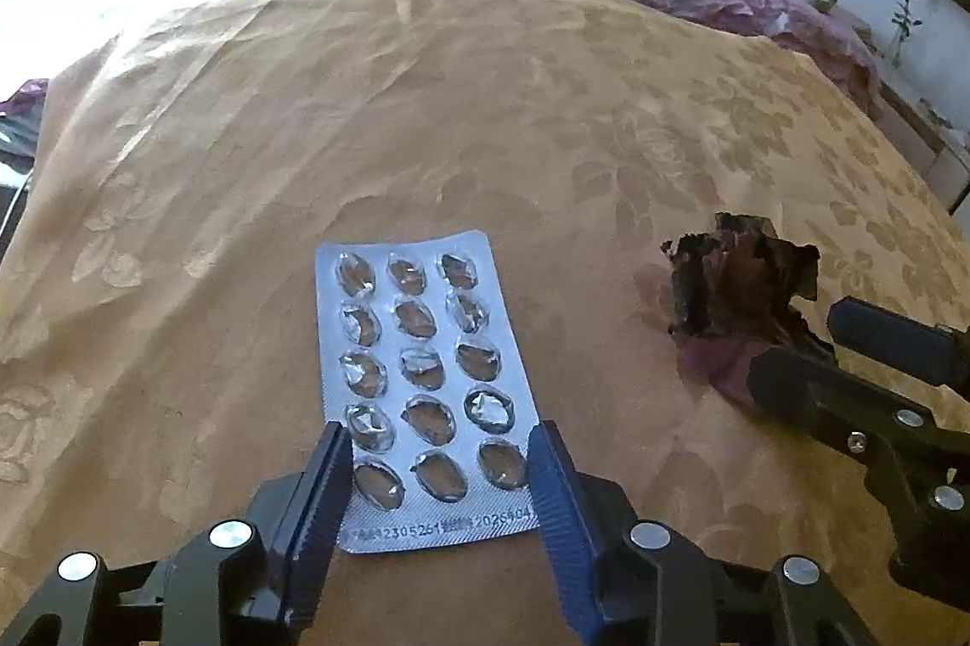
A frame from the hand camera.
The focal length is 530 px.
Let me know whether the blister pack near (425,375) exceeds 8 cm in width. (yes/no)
No.
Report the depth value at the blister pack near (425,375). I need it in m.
Approx. 0.143 m.
